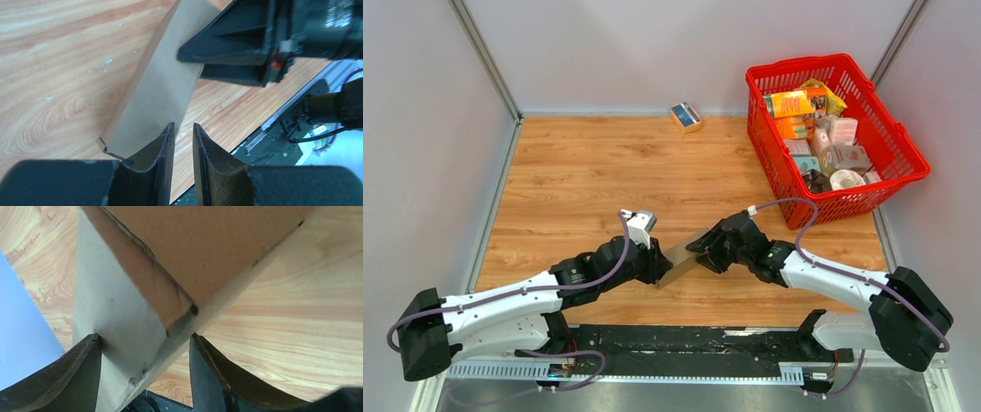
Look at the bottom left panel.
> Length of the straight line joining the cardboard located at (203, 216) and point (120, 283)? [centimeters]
Close to 3.5 centimeters.
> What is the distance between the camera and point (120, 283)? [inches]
It's 3.9 inches away.
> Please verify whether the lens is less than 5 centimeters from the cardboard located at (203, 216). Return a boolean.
false
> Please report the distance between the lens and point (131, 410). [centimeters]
It's roughly 47.8 centimeters from the lens.
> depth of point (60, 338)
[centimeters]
I'd say 63.9 centimeters.
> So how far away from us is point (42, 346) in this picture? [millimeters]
About 677 millimeters.
